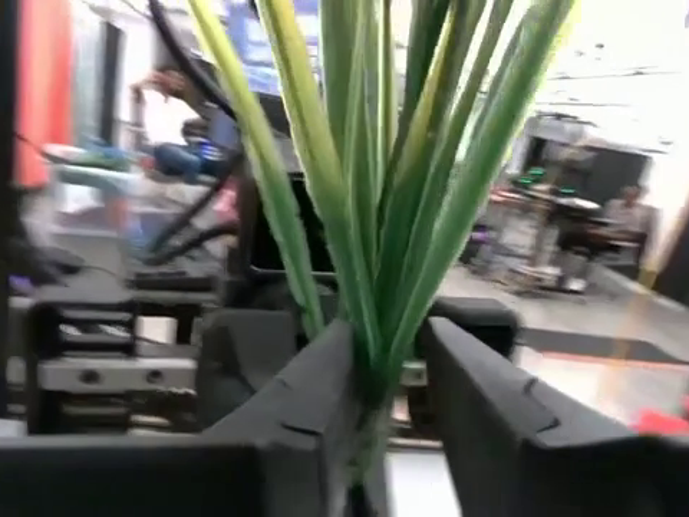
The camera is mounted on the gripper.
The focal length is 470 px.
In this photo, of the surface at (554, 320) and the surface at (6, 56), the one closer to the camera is the surface at (6, 56).
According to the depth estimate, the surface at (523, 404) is 6.6 cm from the camera.
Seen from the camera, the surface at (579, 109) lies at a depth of 473.8 cm.
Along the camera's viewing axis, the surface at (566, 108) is 481.0 cm out.
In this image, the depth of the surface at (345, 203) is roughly 9.8 cm.
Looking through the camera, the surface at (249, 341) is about 14.7 cm away.
